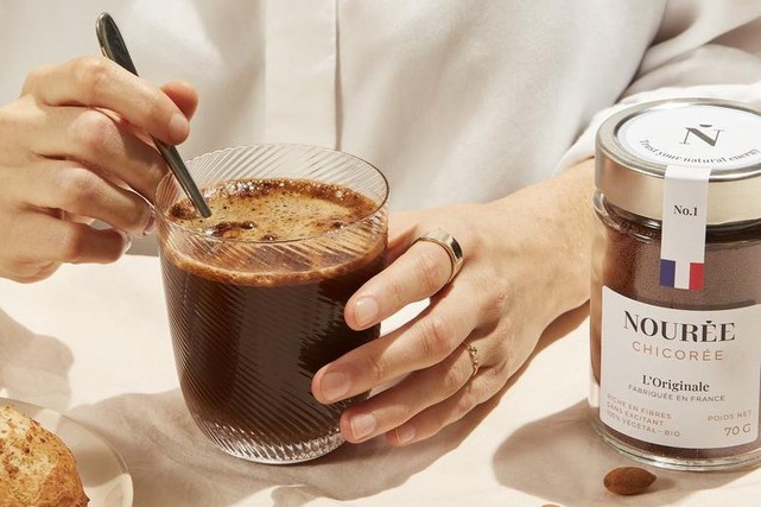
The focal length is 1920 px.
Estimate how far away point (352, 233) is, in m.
0.64
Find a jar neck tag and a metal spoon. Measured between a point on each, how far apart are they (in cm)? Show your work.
Jar neck tag: at (684, 227), depth ~ 61.8 cm
Metal spoon: at (167, 151), depth ~ 67.1 cm
Difference across the image ~ 17.3 cm
Depth difference = 67.1 - 61.8 = 5.3 cm
Total distance = sqrt(difference across the image**2 + depth difference**2) = sqrt(17.3**2 + 5.3**2) = 18.1 cm
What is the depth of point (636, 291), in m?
0.64
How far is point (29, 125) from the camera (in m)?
0.69
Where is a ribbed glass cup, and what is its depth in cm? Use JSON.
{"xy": [268, 304], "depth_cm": 63.3}
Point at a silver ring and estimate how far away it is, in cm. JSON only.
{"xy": [446, 247], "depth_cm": 67.4}
